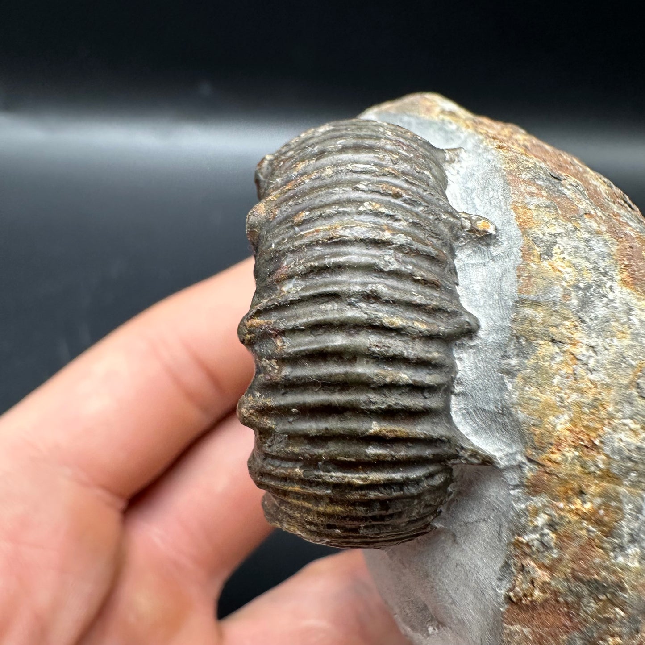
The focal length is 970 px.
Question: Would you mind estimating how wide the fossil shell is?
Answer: Approx. 2.5 centimetres

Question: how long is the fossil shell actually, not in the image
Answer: Approx. 4.6 centimetres

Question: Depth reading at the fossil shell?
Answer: Approx. 10.2 centimetres

